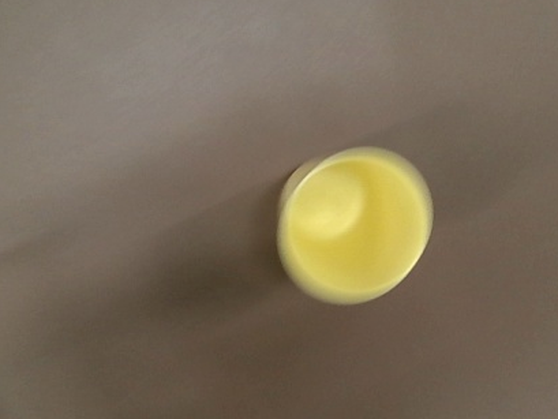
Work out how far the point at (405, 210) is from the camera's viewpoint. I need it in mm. approx. 305 millimeters
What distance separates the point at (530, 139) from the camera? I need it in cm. approx. 36.5 centimeters
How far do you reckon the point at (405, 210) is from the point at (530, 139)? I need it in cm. approx. 12.3 centimeters
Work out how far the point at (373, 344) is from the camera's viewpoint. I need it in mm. approx. 380 millimeters
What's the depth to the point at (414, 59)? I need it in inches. approx. 13.6 inches
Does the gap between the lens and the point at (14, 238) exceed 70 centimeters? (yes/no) no
